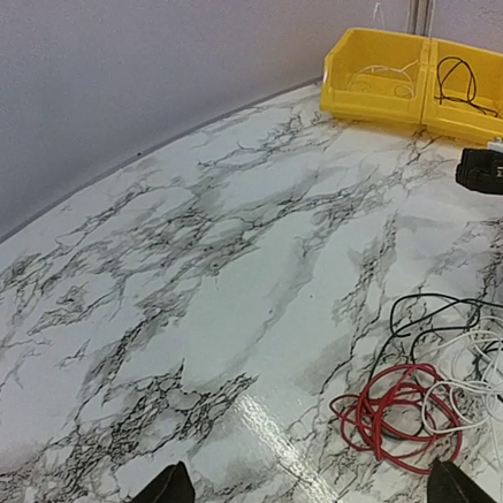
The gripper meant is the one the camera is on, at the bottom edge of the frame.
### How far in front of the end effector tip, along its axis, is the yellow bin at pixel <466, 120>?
37.7 centimetres

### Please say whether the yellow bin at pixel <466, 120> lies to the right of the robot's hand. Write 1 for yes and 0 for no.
1

